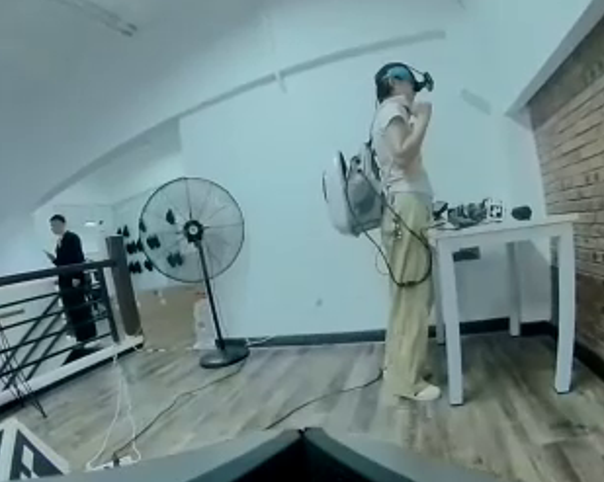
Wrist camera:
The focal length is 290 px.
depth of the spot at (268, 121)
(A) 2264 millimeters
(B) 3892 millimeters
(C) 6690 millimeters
A
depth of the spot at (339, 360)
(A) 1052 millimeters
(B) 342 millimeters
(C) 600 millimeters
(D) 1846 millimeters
D
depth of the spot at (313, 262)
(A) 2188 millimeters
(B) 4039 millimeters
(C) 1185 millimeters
A
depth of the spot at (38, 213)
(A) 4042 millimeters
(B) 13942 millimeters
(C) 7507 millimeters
A
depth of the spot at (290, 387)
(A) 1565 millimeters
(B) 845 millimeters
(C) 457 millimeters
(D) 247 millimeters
A
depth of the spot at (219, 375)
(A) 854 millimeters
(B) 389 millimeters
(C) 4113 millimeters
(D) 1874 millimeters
D
